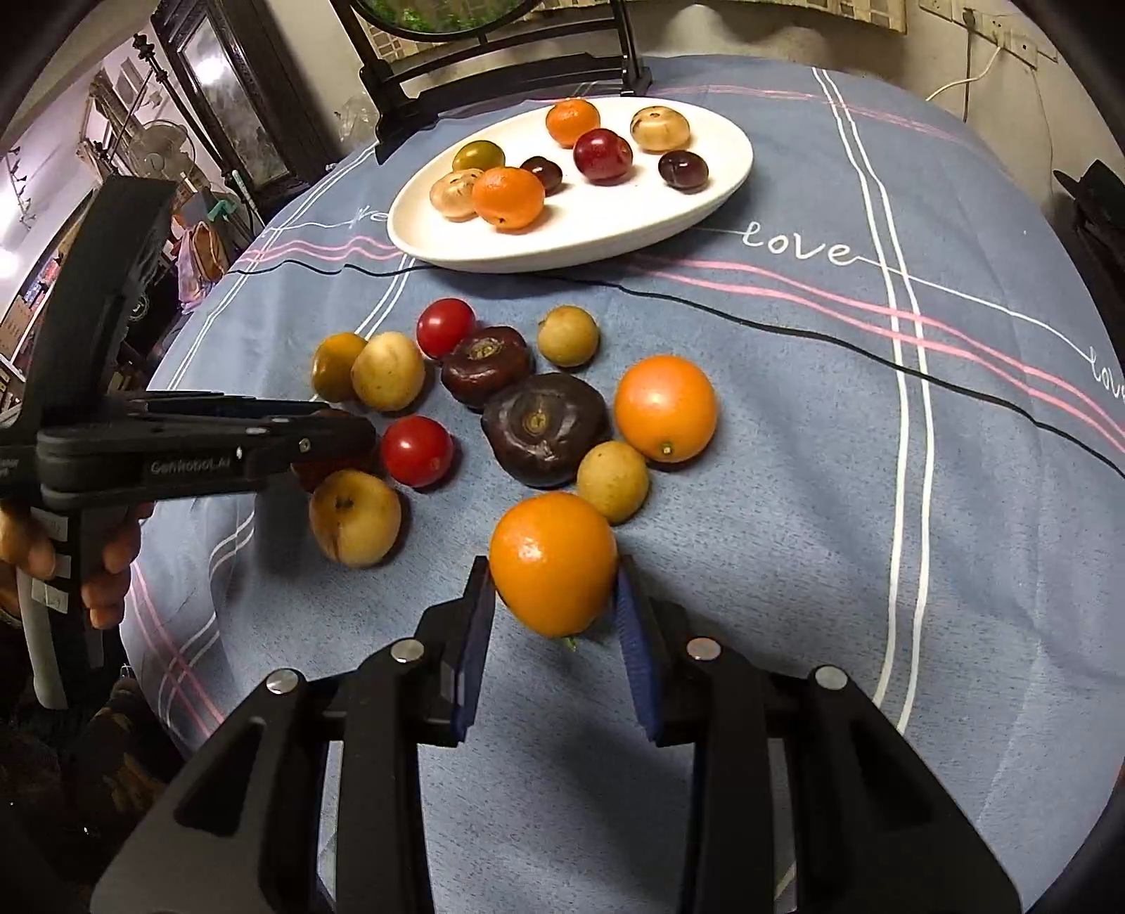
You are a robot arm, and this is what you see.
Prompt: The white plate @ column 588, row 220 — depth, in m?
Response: Depth: 0.237 m.

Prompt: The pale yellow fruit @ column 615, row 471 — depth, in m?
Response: Depth: 0.143 m.

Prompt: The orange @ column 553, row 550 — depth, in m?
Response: Depth: 0.102 m.

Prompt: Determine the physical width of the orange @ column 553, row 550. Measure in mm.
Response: About 36 mm.

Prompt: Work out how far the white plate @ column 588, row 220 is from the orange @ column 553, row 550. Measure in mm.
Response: My estimate is 217 mm.

